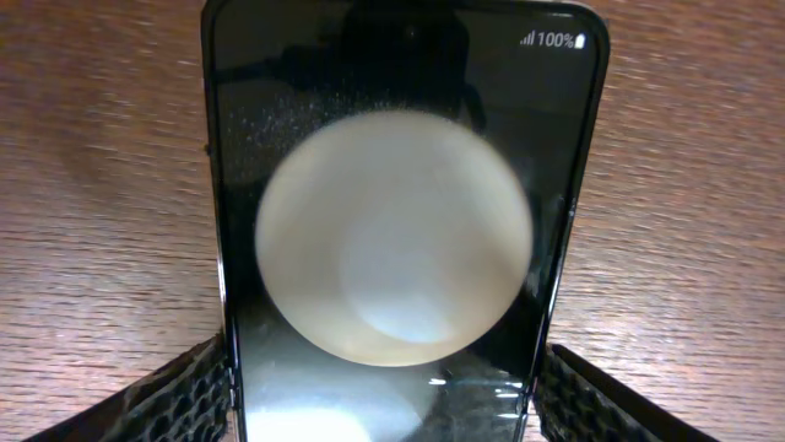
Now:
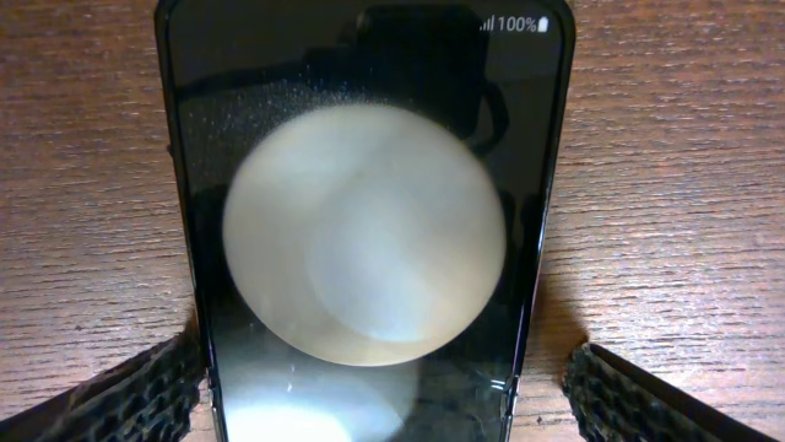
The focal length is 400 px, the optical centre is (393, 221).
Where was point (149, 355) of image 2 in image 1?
on the gripper
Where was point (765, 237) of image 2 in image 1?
out of view
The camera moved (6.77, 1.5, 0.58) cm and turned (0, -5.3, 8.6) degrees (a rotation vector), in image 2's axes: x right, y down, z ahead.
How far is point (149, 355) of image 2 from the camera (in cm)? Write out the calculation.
Same point in image 1: it moves with the camera, so can't triangulate
Estimated depth: about 8.1 cm
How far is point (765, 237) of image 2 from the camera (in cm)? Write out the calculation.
Same point in image 1: out of view, so can't triangulate
Estimated depth: about 8.7 cm
